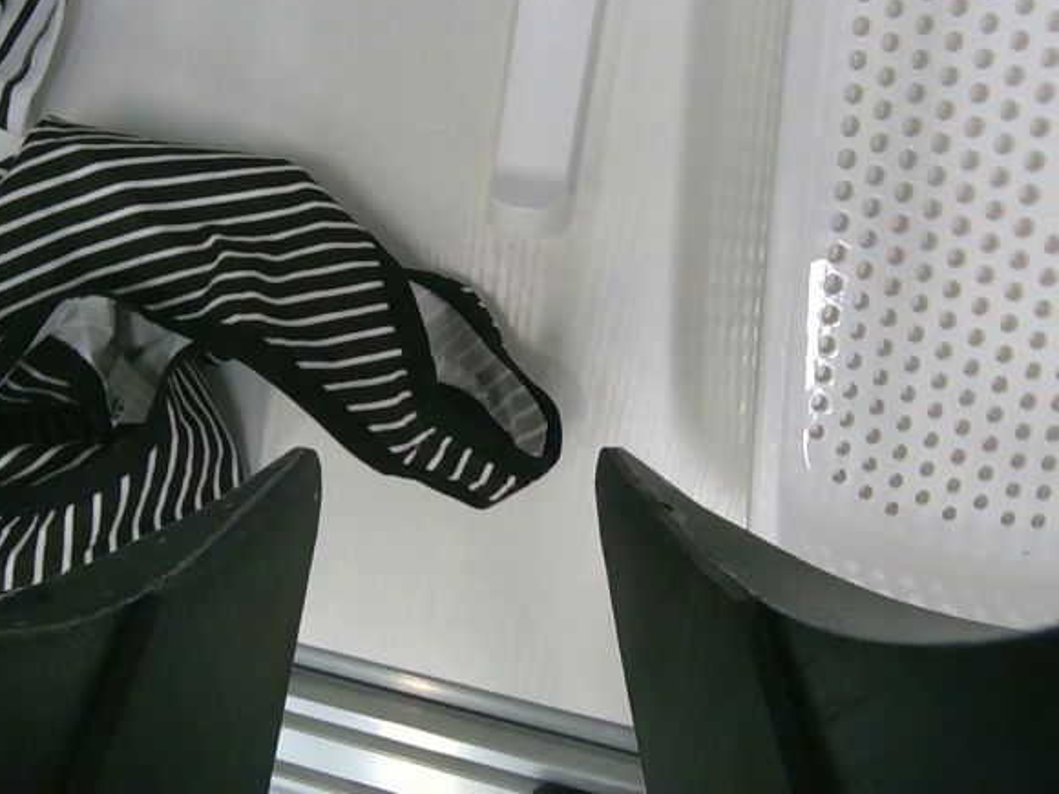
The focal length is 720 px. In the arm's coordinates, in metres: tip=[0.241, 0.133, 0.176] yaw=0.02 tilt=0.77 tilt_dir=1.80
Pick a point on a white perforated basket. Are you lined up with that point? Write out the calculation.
White perforated basket: at (906, 446)
Spot straight below the gripper: (537, 362)
Error right in the picture ≈ 0.150 m
Error up in the picture ≈ -0.029 m
Picture right, in the arm's axes = (cos(yaw), sin(yaw)) = (cos(0.02), sin(0.02)) = (1.000, 0.020)
Picture up, in the arm's axes = (-sin(yaw), cos(yaw)) = (-0.020, 1.000)
Move = error right × picture right + error up × picture up = 0.150 × (1.000, 0.020) + (-0.029) × (-0.020, 1.000) = (0.151, -0.026) m
Goal = tip + move = (0.241, 0.133) + (0.151, -0.026) = (0.392, 0.107) m
Length of the move = √(0.151² + (-0.026)²) = 0.153 m
Lined up (within 0.02 m)? 0.153 ≥ 0.02, so no
